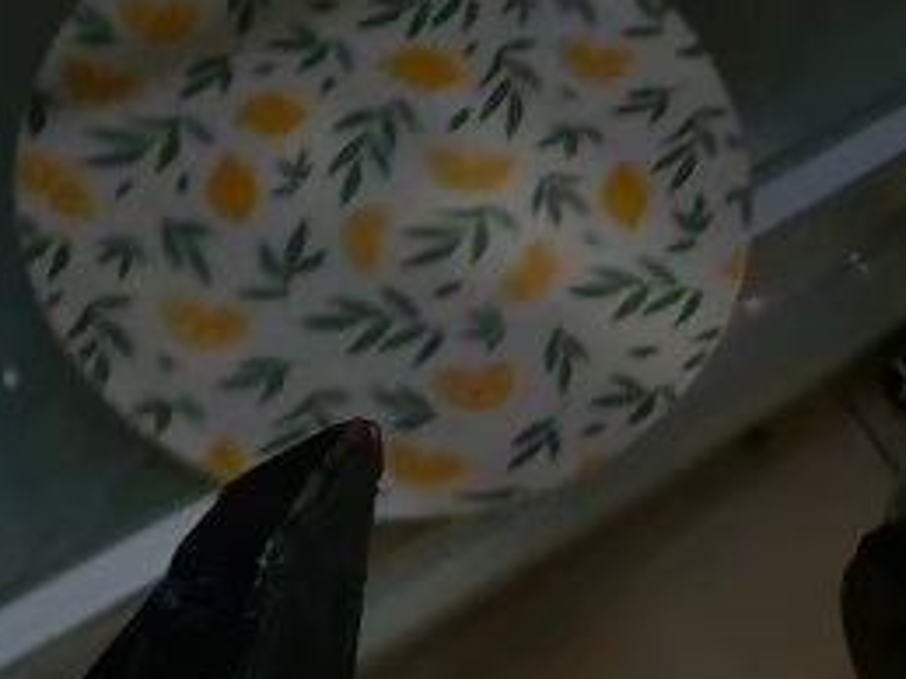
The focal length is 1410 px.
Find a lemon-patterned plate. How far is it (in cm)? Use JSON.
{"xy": [383, 152], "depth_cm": 28.0}
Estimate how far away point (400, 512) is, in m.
0.258
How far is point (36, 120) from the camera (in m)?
0.261
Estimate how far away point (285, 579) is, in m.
0.083
